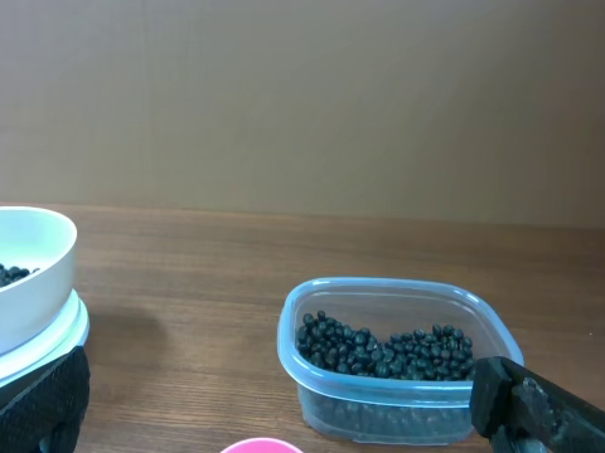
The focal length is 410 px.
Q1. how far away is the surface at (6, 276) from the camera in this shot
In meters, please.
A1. About 0.354m from the camera.

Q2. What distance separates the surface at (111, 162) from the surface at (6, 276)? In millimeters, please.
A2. 291mm

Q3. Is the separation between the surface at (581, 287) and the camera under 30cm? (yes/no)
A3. No

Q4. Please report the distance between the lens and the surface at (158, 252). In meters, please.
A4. The camera is 0.510m from the surface at (158, 252).

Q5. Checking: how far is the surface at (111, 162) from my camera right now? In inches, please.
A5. Estimated at 23.9in.

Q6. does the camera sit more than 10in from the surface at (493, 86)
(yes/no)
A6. Yes

